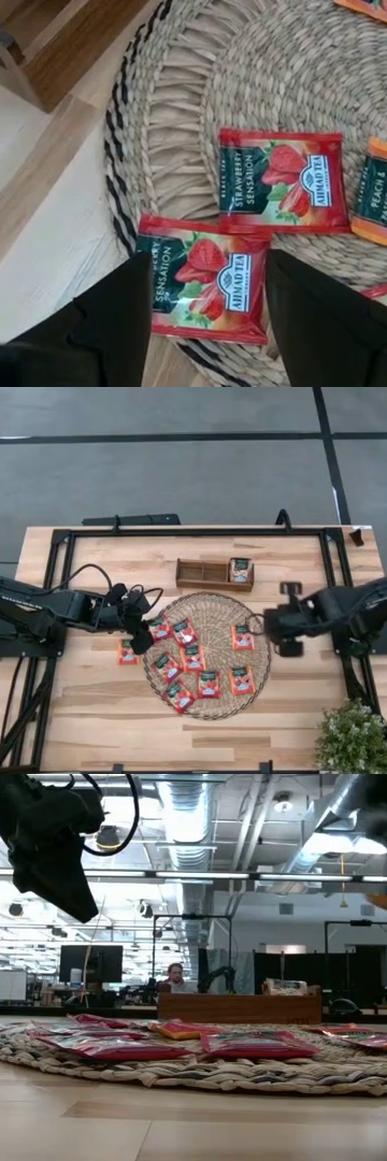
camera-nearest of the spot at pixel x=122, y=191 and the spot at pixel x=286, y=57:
The spot at pixel x=122, y=191
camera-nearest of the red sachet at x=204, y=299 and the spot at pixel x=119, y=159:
The red sachet at x=204, y=299
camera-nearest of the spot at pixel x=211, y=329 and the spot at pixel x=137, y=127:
The spot at pixel x=211, y=329
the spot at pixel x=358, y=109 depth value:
0.267 m
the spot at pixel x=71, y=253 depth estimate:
0.233 m
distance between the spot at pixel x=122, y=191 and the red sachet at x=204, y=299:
0.082 m
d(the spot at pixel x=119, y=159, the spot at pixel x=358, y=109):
0.159 m
